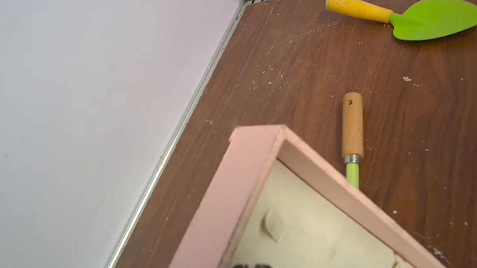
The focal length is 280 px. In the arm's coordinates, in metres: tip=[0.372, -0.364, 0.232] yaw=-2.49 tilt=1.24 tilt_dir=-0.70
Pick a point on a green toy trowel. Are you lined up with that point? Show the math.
Green toy trowel: at (435, 18)
Where the gripper would land if lowered vertically: (247, 267)
Error right in the image ≈ 0.150 m
Error up in the image ≈ 0.291 m
Image right, in the arm's axes = (cos(yaw), sin(yaw)) = (cos(-2.49), sin(-2.49)) = (-0.795, -0.606)
Image up, in the arm's axes = (-sin(yaw), cos(yaw)) = (0.606, -0.795)
Move = error right × image right + error up × image up = 0.150 × (-0.795, -0.606) + 0.291 × (0.606, -0.795) = (0.057, -0.322) m
New position = tip + move = (0.372, -0.364) + (0.057, -0.322) = (0.429, -0.686) m
Length of the move = √(0.057² + (-0.322)²) = 0.327 m
Lined up (within 0.02 m)? 0.327 ≥ 0.02, so no
